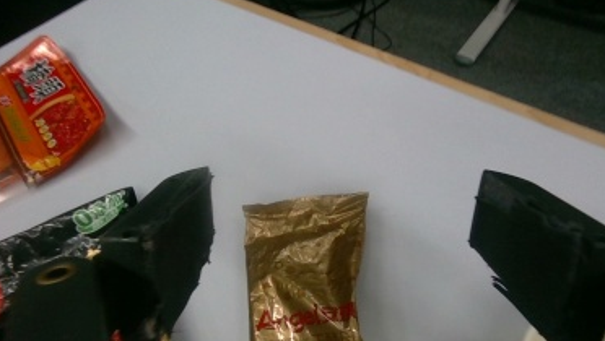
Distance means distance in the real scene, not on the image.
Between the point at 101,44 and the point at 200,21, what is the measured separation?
0.397 feet

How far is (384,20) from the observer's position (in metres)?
1.50

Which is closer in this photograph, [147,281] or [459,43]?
[147,281]

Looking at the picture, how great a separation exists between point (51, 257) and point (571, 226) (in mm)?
305

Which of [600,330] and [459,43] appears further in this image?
[459,43]

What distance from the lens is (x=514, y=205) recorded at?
77mm

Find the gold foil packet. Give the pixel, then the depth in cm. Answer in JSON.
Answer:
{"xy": [308, 284], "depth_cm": 22.3}

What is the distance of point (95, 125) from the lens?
326 millimetres

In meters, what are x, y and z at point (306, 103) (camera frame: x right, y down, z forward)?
(0.004, -0.068, 0.356)

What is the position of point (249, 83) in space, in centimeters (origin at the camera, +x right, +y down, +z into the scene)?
(-5.6, -9.2, 37.7)

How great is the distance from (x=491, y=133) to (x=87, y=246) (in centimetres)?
35.1

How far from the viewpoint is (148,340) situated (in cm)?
6.8

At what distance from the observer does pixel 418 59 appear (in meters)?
1.35

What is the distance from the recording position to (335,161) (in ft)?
1.03

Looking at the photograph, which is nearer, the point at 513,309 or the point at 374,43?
the point at 513,309

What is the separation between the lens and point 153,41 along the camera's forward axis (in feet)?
1.40

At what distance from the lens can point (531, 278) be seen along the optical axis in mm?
73

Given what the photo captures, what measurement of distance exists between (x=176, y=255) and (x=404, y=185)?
25.0 cm
